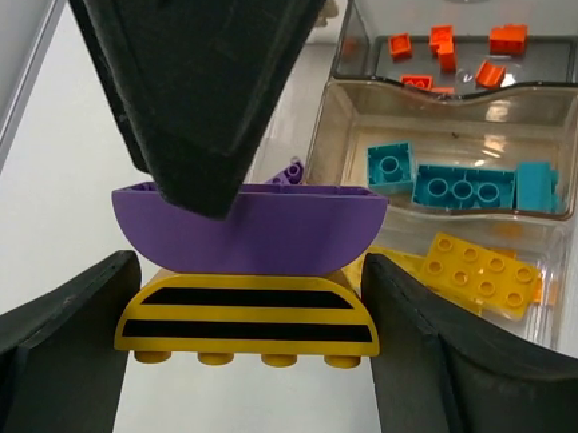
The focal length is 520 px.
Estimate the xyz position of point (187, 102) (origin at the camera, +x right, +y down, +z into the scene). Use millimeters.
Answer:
(-16, -18, 81)

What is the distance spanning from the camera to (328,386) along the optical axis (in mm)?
367

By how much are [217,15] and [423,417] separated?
76 millimetres

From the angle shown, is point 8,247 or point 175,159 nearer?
point 175,159

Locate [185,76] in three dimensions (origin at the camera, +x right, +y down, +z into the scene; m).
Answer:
(-0.016, -0.022, 0.080)

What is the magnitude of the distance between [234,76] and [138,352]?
7.6cm

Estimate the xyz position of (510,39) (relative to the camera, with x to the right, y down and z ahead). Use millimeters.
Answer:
(158, -126, 374)

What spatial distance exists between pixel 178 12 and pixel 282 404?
0.340 m

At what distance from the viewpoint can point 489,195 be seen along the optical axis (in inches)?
13.86

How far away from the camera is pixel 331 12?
410mm

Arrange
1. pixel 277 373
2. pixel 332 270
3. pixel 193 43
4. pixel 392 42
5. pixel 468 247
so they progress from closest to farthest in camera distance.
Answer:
1. pixel 193 43
2. pixel 332 270
3. pixel 468 247
4. pixel 277 373
5. pixel 392 42

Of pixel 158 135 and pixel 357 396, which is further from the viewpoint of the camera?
pixel 357 396

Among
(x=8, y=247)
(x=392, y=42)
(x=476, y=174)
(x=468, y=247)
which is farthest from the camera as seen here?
(x=8, y=247)

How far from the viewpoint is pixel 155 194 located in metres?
0.116

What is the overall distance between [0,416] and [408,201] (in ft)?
1.086

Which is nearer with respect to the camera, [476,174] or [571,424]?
[571,424]

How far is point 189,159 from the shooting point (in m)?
0.084

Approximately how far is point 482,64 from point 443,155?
7.6cm

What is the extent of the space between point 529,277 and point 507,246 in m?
0.035

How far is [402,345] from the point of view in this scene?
0.106m

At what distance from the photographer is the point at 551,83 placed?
308 millimetres

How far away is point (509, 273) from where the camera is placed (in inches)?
12.50

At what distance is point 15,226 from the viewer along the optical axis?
51.6 cm
